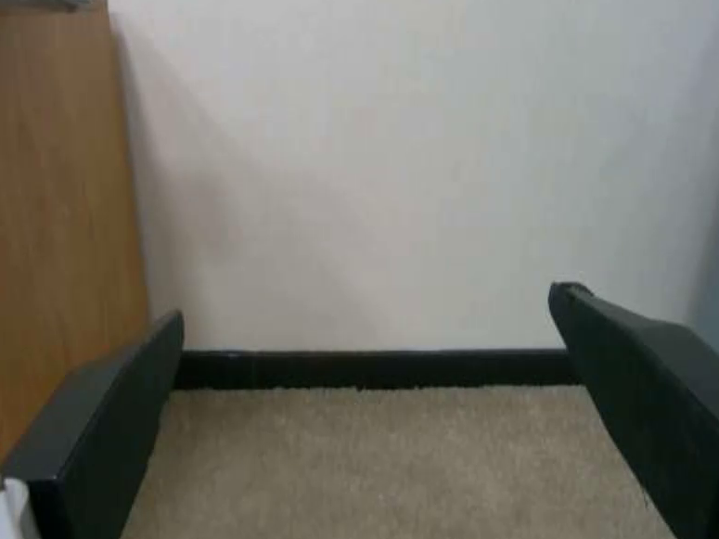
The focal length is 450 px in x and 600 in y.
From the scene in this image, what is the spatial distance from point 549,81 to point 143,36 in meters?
0.527

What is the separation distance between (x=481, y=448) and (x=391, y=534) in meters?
0.182

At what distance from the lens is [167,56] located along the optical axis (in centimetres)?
55.8

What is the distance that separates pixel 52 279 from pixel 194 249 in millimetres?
236

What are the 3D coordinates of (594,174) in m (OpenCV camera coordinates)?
(0.329, -0.100, 0.647)

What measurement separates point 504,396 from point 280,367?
363 mm

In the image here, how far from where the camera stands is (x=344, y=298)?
685 mm

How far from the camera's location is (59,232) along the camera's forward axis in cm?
42.7

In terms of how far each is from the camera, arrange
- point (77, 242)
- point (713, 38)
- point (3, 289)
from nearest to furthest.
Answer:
point (3, 289), point (77, 242), point (713, 38)

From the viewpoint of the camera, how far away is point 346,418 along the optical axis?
687 mm

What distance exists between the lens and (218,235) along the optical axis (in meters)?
0.640

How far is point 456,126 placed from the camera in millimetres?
613

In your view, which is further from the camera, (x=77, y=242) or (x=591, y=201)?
(x=591, y=201)

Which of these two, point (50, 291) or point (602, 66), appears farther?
point (602, 66)

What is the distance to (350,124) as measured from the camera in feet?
1.976

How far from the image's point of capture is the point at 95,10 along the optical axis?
19.24 inches

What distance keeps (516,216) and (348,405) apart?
1.082ft

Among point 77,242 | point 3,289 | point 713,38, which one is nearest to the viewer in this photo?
point 3,289

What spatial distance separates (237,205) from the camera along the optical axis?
2.059ft

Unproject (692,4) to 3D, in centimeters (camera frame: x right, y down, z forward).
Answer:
(41.8, -25.0, 58.2)

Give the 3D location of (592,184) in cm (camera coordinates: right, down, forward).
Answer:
(32.8, -9.0, 65.1)

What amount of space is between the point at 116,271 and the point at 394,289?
38.6 cm

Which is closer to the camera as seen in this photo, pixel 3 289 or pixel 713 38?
pixel 3 289
